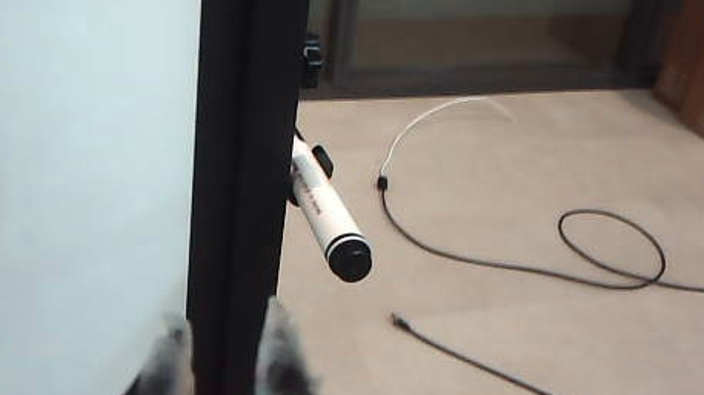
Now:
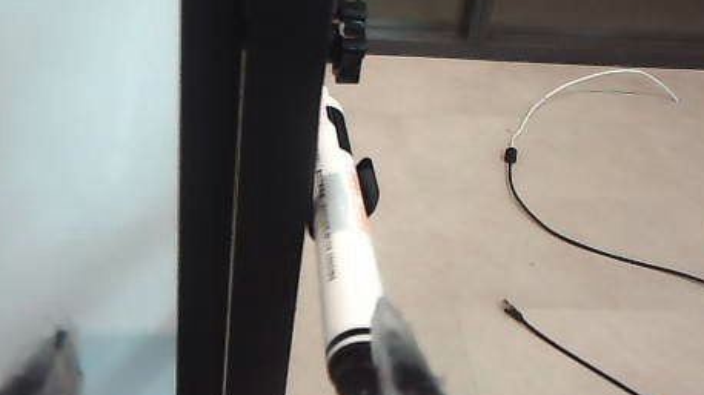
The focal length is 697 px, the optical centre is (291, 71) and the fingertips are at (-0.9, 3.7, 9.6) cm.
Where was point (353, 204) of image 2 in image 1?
[319, 172]
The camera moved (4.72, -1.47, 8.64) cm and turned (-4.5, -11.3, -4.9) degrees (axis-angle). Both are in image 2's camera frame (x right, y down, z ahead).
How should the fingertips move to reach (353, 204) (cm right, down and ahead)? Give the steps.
Same point in image 1: (319, 172)
Lens distortion: small
With the camera's turn undone = (319, 172) rotated by (4.5, 11.3, 4.9) degrees = (452, 126)
Shift in x = 452 − 353 = 99 px
Pixels from centre = 452 − 291 = 161 px
Depth = (focal length × move right − pixels from centre × move ahead) / shift = (697 × 4.72 − 161 × 8.64) / 99 = (3289.84 − 1391.04) / 99 = 1898.8 / 99 = 19.2 cm
Right of the camera = (x − centre x) × depth / focal length = (353 − 291) × 19.2 / 697 = 1.7 cm
Down from the camera = (y − centre y) × depth / focal length = (204 − 71) × 19.2 / 697 = 3.7 cm
From the fingertips = (right, down, depth) − fingertips = (1.7, 3.7, 19.2) − (-0.9, 3.7, 9.6) = (2.6, 0.0, 9.6) cm
Between the fingers? no
